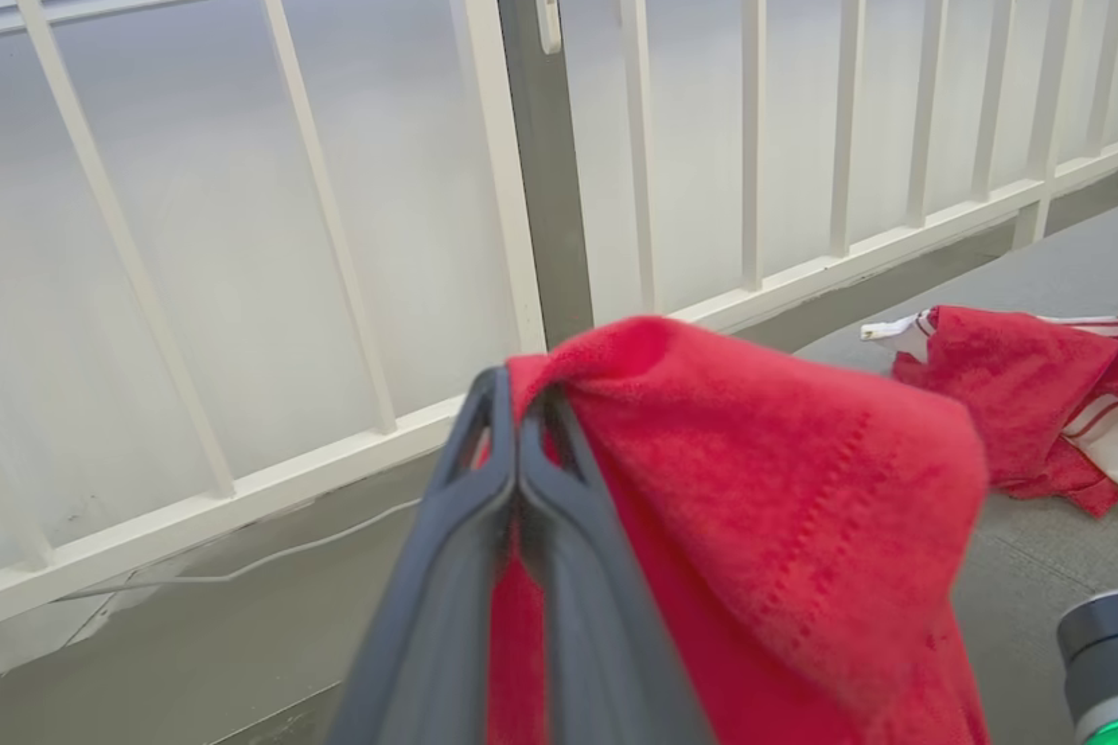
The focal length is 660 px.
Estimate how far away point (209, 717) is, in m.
0.700
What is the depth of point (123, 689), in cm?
75.3
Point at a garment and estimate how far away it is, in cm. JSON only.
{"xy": [1075, 387], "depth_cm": 41.9}
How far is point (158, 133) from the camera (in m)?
0.811
